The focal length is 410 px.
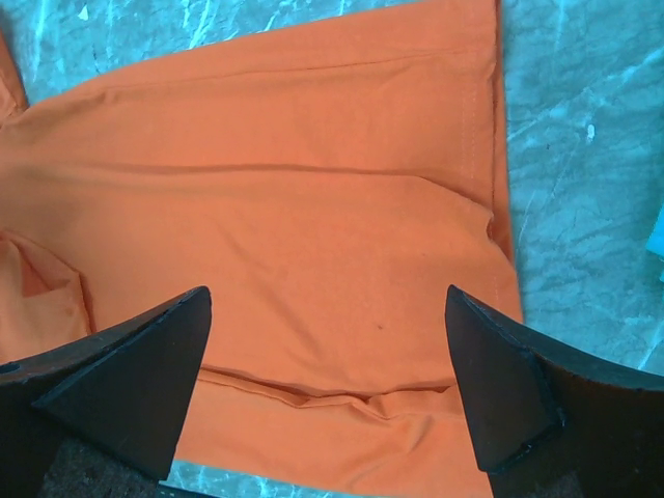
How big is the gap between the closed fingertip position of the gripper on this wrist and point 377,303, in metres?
0.129

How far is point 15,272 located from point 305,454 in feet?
1.024

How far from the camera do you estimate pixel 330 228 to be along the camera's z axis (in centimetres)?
27.4

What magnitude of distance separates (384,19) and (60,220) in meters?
0.322

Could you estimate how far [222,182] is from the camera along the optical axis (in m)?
0.296

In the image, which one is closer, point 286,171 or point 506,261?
point 506,261

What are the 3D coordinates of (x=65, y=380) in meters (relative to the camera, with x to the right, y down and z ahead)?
(-0.049, 0.024, 0.072)

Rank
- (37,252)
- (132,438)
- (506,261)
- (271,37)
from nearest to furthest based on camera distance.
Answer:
(132,438) < (506,261) < (271,37) < (37,252)

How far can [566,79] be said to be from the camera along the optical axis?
21.4 centimetres

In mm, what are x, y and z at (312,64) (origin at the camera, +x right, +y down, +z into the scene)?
(-17, -116, 258)

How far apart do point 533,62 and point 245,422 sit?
323mm

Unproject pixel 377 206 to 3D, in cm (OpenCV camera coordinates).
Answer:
(2.3, -2.5, 26.1)

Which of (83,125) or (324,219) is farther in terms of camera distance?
(83,125)

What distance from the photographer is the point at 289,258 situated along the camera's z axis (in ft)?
0.949

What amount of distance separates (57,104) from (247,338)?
253mm

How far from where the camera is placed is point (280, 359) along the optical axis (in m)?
0.308

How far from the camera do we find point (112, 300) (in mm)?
356

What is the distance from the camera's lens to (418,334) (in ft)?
0.877

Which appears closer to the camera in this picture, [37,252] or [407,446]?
[407,446]

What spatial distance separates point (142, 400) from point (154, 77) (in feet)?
0.899

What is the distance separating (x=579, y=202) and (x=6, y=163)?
467mm

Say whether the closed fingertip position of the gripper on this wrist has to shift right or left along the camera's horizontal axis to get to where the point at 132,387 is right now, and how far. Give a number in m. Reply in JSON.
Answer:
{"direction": "left", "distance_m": 0.043}

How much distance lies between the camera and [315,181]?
27.2cm

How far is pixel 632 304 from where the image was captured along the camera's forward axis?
0.733ft

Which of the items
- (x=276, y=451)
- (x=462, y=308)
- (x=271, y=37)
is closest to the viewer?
(x=462, y=308)

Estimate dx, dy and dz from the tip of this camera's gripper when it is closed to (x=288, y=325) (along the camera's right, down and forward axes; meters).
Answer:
(-0.032, 0.039, 0.151)

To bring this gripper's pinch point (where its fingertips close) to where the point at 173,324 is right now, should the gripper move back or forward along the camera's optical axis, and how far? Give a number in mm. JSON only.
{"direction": "back", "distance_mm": 32}
